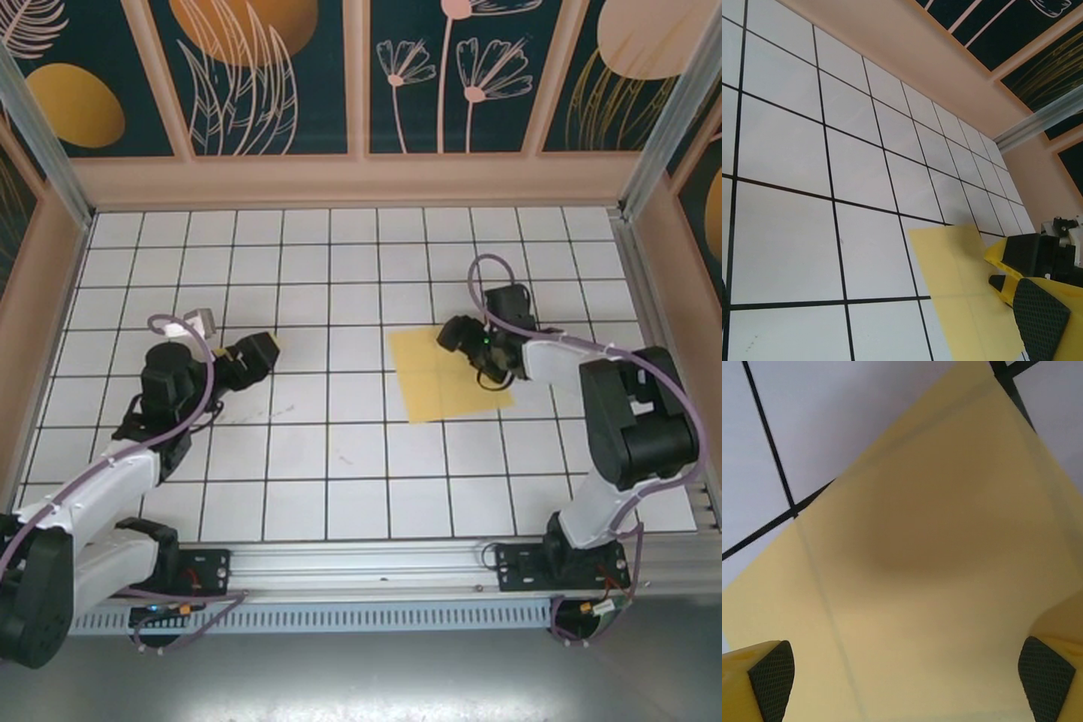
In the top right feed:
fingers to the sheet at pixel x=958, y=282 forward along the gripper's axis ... 22 cm
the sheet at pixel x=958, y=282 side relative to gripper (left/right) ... right
